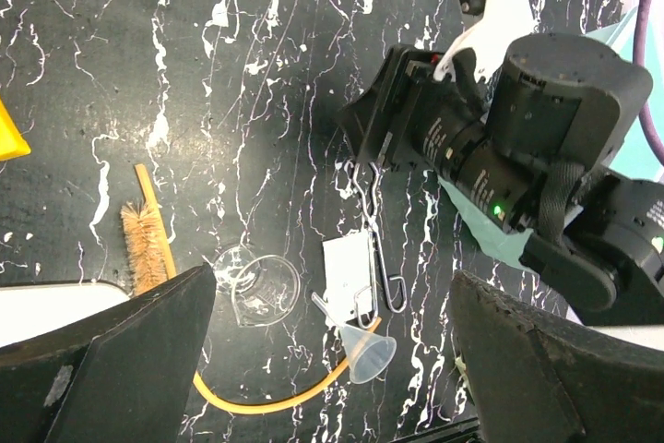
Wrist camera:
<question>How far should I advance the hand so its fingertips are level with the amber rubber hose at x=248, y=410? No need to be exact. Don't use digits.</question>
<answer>One inch.</answer>
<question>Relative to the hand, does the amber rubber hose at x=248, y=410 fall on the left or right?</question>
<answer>Left.</answer>
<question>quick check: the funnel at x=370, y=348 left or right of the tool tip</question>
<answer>Right.</answer>
